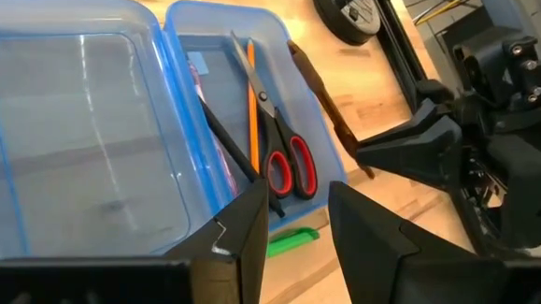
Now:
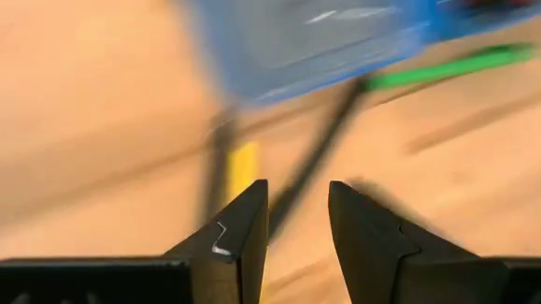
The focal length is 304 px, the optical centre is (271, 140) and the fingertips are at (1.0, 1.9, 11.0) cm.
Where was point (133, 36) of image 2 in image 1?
out of view
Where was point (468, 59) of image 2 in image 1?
[288, 237]
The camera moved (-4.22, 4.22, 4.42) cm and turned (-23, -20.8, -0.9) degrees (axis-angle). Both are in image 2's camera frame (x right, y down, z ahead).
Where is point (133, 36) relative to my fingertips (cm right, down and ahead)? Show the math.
In image 1: out of view, so can't triangulate
Depth ≈ 19.2 cm
Right of the camera ≈ -8.8 cm
Down from the camera ≈ -6.7 cm
From the fingertips = (right, down, depth) - fingertips = (-8.8, -6.7, 19.2) - (1.0, 1.9, 11.0) = (-9.8, -8.6, 8.2) cm
Between the fingers? no
